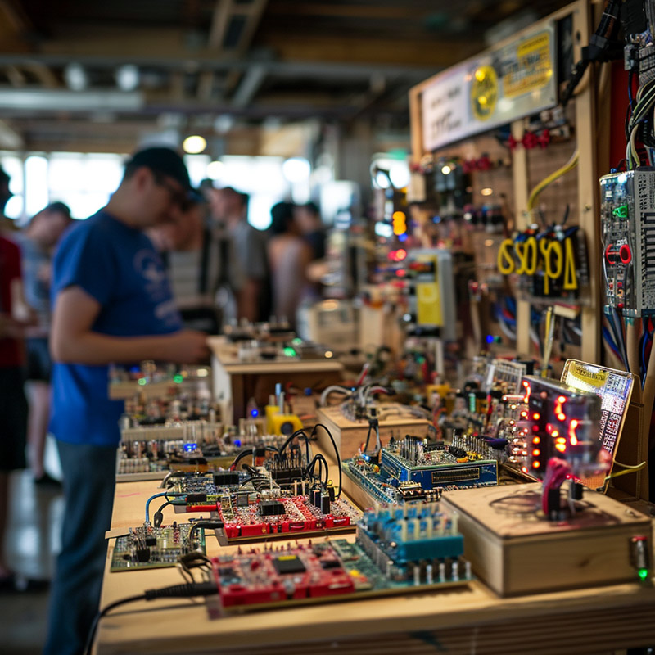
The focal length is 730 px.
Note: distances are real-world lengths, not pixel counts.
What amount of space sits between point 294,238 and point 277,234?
26 centimetres

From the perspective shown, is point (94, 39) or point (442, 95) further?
point (94, 39)

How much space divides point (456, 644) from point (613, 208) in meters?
1.14

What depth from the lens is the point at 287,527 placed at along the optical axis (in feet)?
5.51

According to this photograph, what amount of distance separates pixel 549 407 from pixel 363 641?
60 cm

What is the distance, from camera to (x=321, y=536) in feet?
5.56

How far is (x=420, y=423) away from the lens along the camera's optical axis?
2.25 meters

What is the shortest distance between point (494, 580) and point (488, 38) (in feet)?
22.2

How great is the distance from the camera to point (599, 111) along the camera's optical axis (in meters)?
2.21

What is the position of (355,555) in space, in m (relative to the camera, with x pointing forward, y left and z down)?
(1.51, -0.06, 0.47)

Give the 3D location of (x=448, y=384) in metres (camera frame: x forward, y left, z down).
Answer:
(3.00, -0.50, 0.24)

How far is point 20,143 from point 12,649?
38.1 ft

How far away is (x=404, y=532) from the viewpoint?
1430 millimetres

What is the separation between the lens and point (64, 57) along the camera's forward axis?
6.95m

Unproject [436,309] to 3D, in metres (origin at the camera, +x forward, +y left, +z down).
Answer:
(3.17, -0.48, -0.08)

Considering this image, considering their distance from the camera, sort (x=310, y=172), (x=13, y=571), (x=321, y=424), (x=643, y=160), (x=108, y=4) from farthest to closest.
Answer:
(x=310, y=172), (x=108, y=4), (x=13, y=571), (x=321, y=424), (x=643, y=160)

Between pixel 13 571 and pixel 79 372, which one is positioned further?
pixel 13 571

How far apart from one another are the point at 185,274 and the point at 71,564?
3.12 meters

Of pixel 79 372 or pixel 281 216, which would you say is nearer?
pixel 79 372

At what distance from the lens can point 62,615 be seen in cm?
277

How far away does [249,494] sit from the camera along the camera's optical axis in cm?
189

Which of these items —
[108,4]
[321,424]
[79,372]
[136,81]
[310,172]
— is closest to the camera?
[321,424]

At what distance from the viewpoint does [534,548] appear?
4.53 ft
